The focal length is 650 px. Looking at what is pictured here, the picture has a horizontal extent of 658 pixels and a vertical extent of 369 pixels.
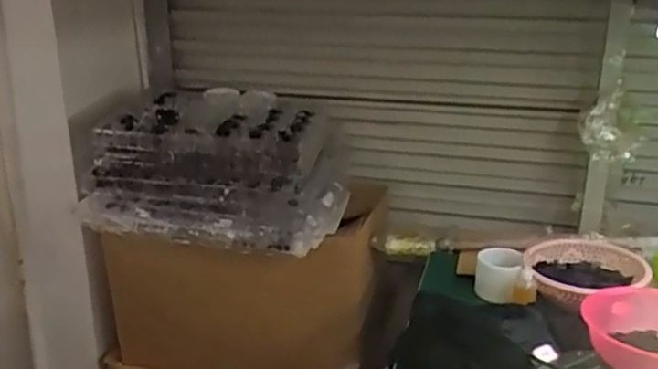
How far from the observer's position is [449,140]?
1.528 metres

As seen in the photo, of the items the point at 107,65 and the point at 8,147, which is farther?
the point at 107,65

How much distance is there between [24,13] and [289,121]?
0.625 metres

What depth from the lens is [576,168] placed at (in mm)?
1388

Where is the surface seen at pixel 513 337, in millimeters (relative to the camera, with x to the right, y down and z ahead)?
(241, 200, 847)

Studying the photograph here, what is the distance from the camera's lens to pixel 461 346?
0.929m

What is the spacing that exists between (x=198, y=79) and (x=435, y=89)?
614mm

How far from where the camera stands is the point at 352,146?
63.94 inches

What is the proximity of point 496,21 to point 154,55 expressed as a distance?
88.8cm

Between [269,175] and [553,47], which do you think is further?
[553,47]

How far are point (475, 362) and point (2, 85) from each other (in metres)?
1.221

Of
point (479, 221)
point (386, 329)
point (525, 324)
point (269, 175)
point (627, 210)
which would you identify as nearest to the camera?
point (525, 324)

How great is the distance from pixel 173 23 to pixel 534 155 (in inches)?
38.25

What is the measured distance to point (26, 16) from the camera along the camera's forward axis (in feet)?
4.658

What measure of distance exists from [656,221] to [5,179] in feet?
4.907

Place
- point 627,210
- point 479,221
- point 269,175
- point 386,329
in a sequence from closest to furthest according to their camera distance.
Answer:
point 269,175 → point 627,210 → point 479,221 → point 386,329

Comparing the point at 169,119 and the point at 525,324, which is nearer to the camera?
the point at 525,324

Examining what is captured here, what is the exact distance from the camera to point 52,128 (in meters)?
1.496

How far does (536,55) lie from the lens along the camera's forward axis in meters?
1.464

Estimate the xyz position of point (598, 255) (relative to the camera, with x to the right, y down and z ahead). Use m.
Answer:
(0.484, 0.127, 1.167)

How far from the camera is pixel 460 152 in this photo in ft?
4.994

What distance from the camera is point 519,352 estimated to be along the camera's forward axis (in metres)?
0.843

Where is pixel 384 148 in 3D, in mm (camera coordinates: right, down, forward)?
(137, -89, 1604)
